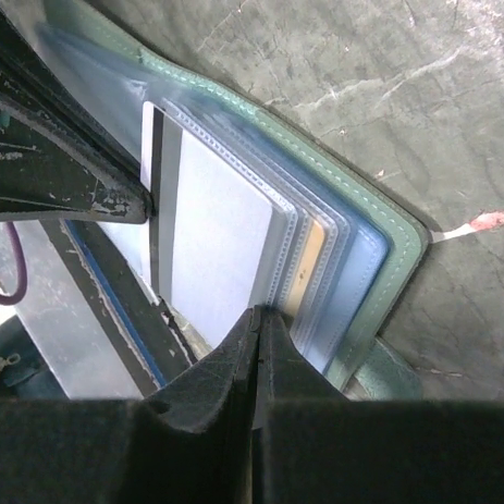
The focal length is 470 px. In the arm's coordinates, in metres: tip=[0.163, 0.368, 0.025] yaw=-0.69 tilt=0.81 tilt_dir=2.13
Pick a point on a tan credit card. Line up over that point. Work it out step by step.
Tan credit card: at (304, 273)
Going straight down, the gripper lands at: (296, 296)
Offset right in the picture ≈ 0.012 m
Offset up in the picture ≈ 0.023 m
Picture right, in the arm's axes = (cos(yaw), sin(yaw)) = (cos(-0.69), sin(-0.69)) = (0.771, -0.637)
Picture up, in the arm's axes = (-sin(yaw), cos(yaw)) = (0.637, 0.771)
Move = offset right * picture right + offset up * picture up = 0.012 * (0.771, -0.637) + 0.023 * (0.637, 0.771) = (0.024, 0.010) m
Goal = tip + move = (0.163, 0.368) + (0.024, 0.010) = (0.187, 0.378) m
Length of the move = sqrt(0.024^2 + 0.010^2) = 0.026 m
Lined up before moving (within 0.02 m)? 0.026 >= 0.02, so no
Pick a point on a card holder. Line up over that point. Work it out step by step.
Card holder: at (389, 256)
Going straight down, the gripper lands at: (296, 296)
Offset right in the picture ≈ 0.033 m
Offset up in the picture ≈ 0.035 m
Picture right, in the arm's axes = (cos(yaw), sin(yaw)) = (cos(-0.69), sin(-0.69)) = (0.771, -0.637)
Picture up, in the arm's axes = (-sin(yaw), cos(yaw)) = (0.637, 0.771)
Move = offset right * picture right + offset up * picture up = 0.033 * (0.771, -0.637) + 0.035 * (0.637, 0.771) = (0.048, 0.006) m
Goal = tip + move = (0.163, 0.368) + (0.048, 0.006) = (0.211, 0.374) m
Length of the move = sqrt(0.048^2 + 0.006^2) = 0.048 m
Lined up before moving (within 0.02 m)? 0.048 >= 0.02, so no
